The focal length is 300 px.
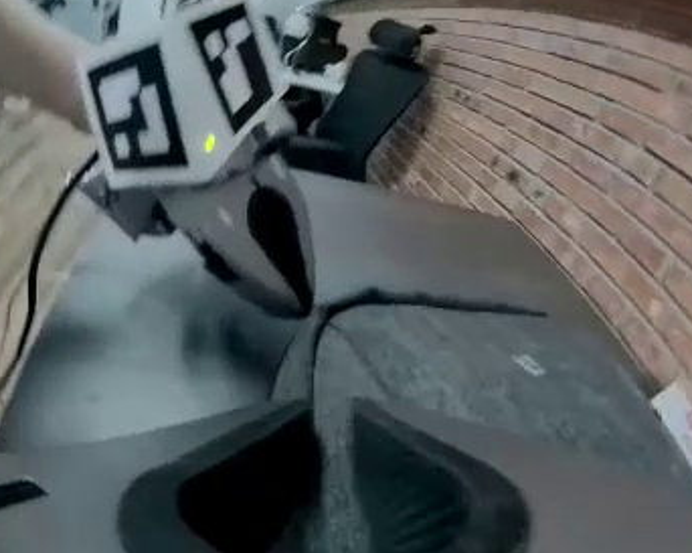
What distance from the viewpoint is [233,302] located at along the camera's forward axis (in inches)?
10.24

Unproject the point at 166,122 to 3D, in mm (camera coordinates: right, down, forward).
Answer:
(-67, -57, 95)

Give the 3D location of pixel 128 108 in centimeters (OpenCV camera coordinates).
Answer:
(-8.6, -6.6, 9.4)

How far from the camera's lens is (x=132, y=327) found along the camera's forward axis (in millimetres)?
207

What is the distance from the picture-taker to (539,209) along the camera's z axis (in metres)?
0.665

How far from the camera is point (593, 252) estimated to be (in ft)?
1.766

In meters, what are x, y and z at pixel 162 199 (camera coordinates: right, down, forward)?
(-0.082, -0.034, 0.121)

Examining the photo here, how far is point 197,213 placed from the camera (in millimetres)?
138

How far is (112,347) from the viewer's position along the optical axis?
7.46 inches

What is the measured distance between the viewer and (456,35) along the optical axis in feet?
3.015

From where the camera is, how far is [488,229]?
1.978 feet

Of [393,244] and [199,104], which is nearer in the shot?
[199,104]

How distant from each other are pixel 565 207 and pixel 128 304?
79.4cm

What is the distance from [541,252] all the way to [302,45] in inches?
68.15

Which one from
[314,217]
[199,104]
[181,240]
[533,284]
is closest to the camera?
[199,104]

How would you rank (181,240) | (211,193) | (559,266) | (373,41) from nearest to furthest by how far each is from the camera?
(211,193), (181,240), (559,266), (373,41)

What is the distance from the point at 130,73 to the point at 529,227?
80.7cm

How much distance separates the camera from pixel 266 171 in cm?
18.4

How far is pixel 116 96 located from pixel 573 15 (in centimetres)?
97.2

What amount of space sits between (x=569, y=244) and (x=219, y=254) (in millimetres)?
712

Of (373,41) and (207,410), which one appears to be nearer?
(207,410)

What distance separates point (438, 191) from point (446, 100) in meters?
0.348

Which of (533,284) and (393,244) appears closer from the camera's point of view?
(393,244)
